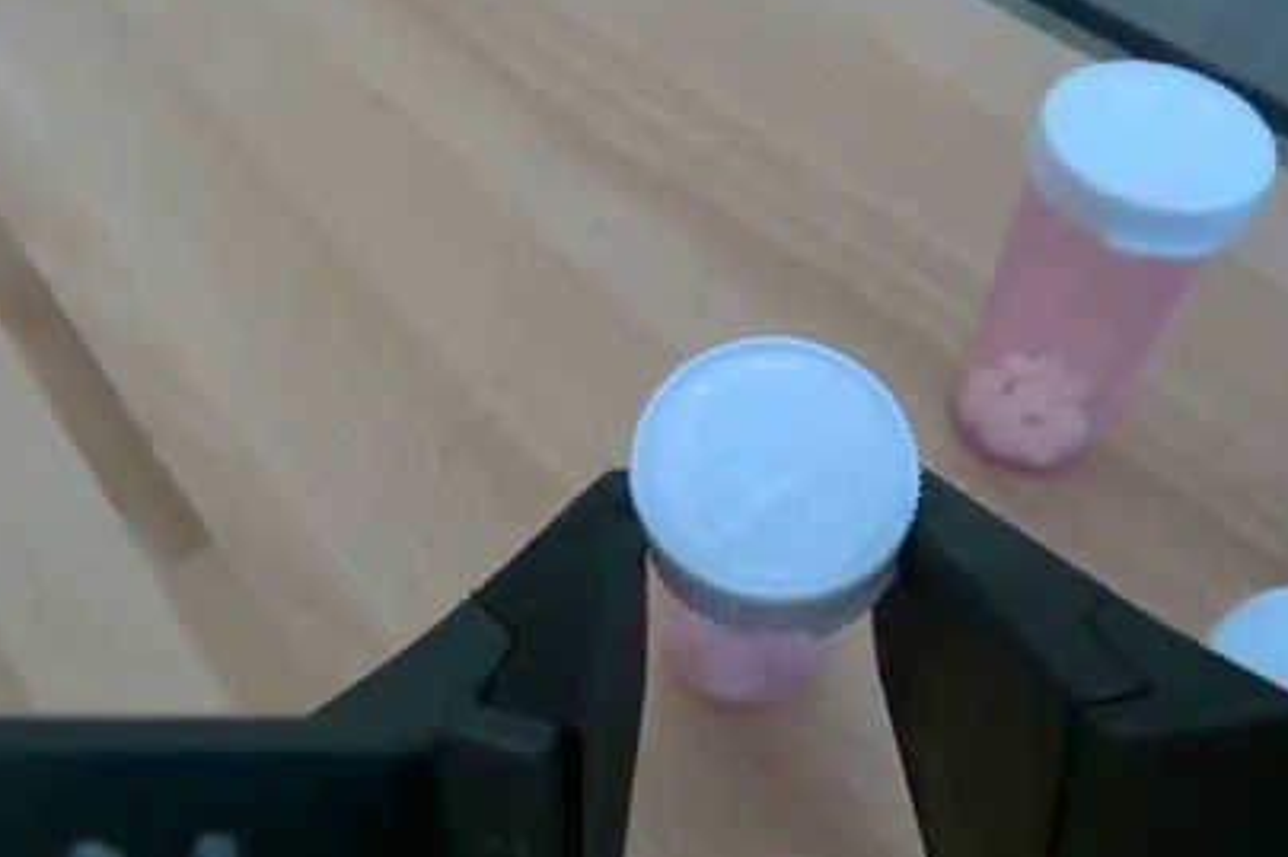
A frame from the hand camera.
If this photo were flipped horizontally, left to right, would the white cap near (776, 457) be on the right or left side of the pink bottle near (1152, 154)?
a. left b. right
b. right
In the camera image, which way should you move to go from the pink bottle near (1152, 154) toward the white cap near (776, 457), left or right?
a. left b. right
a. left
